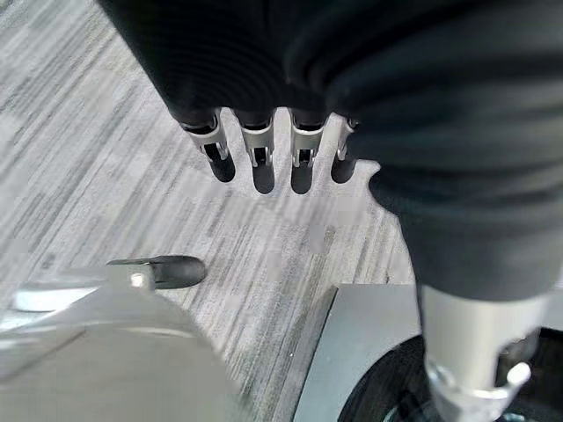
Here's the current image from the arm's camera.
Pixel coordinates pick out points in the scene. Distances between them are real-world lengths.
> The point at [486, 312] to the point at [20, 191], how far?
Approx. 64.4 centimeters
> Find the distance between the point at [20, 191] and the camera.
Approx. 46.4 centimeters
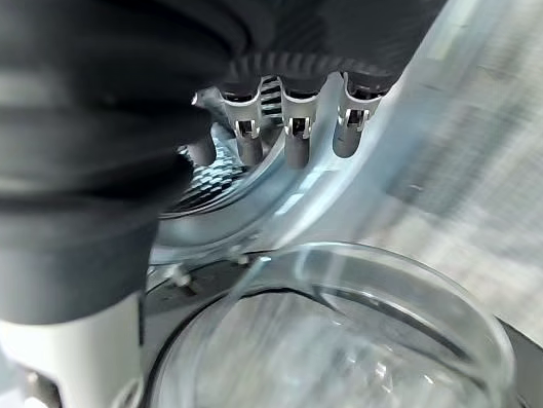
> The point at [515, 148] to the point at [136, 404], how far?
Approx. 58.4 centimeters
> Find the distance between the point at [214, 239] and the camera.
Approx. 41.5 centimeters
